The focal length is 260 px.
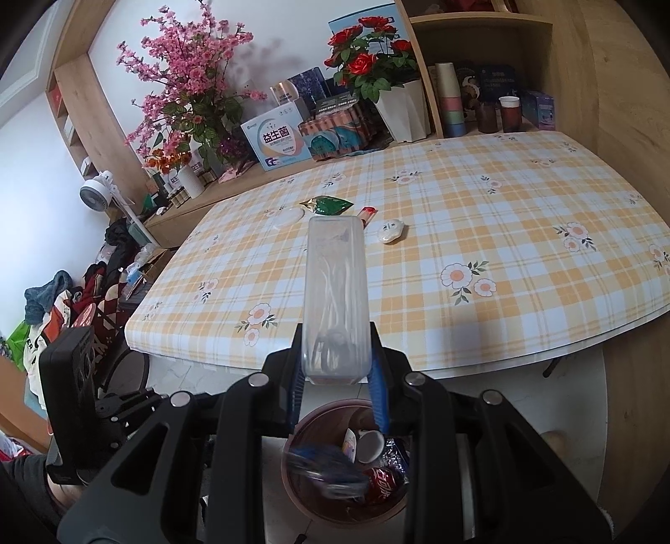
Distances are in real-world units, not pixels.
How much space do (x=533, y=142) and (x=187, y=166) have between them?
1548 mm

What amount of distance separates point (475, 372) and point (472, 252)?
15.2 centimetres

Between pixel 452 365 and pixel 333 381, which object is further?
pixel 452 365

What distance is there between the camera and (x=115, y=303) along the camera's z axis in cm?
130.1

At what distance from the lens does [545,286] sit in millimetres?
220

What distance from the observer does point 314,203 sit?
506 mm

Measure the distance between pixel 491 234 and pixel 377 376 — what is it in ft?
1.005

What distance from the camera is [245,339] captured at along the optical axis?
328 mm

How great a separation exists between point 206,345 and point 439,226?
1.295 feet

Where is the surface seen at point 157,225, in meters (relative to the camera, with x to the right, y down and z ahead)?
(-1.228, -0.293, 1.457)

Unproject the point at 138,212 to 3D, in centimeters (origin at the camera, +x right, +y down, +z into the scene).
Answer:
(-158.7, -44.7, 160.0)

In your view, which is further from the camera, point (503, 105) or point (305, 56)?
point (305, 56)

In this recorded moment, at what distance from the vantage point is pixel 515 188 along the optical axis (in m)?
0.349

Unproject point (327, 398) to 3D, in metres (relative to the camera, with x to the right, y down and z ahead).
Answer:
(-0.025, 0.397, 0.719)

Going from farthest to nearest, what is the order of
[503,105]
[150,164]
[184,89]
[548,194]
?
[150,164] → [184,89] → [503,105] → [548,194]

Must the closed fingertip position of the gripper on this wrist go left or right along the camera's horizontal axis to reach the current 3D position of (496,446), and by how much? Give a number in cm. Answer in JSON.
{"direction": "right", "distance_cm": 4.0}

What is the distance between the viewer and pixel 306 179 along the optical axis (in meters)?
0.667

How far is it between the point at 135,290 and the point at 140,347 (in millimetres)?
983

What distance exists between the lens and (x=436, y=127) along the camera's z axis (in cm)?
60.5

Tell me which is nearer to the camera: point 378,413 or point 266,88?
point 378,413

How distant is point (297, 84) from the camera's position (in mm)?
797

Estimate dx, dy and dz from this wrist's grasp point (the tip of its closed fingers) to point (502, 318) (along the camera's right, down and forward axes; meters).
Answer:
(0.169, 0.015, 0.092)

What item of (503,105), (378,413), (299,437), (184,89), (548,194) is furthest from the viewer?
(184,89)

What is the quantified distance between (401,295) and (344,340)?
0.666 ft

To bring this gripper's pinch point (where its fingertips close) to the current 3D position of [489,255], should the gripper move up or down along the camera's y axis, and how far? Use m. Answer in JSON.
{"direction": "up", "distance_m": 0.053}

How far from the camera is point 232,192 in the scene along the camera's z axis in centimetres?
101.1

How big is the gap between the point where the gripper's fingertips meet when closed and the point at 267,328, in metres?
0.223
